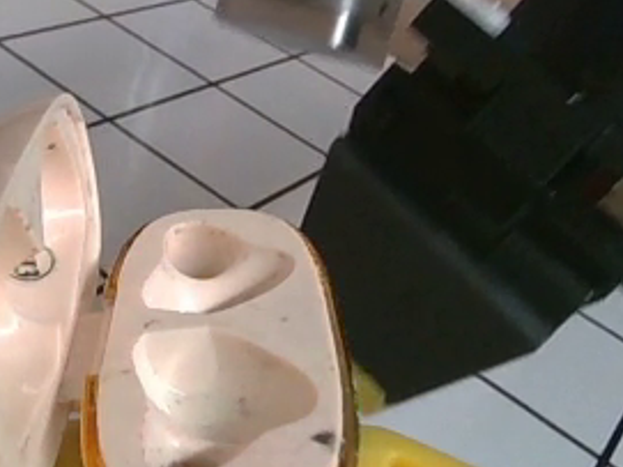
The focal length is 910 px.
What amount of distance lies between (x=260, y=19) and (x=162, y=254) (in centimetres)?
14.7

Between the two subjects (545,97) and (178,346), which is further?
(545,97)

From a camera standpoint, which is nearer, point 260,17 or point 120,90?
point 260,17

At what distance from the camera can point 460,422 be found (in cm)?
40.3

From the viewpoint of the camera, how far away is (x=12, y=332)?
75mm

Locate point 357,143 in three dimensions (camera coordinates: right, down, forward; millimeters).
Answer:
(10, -20, 205)

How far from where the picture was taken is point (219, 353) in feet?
0.276

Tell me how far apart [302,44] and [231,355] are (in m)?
0.166

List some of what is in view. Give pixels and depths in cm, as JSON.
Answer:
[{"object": "case", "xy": [208, 445], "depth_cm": 7.6}]

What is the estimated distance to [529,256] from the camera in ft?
0.636

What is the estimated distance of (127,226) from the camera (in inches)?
16.99

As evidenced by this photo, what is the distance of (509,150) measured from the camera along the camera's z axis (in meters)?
0.182

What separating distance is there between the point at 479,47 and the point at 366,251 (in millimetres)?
50

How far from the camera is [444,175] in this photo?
0.203 meters

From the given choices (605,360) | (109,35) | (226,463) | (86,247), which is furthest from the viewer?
(109,35)

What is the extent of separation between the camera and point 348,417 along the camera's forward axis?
0.249 feet

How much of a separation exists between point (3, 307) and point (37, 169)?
15mm

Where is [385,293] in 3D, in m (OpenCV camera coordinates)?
(0.015, 0.013, 0.202)
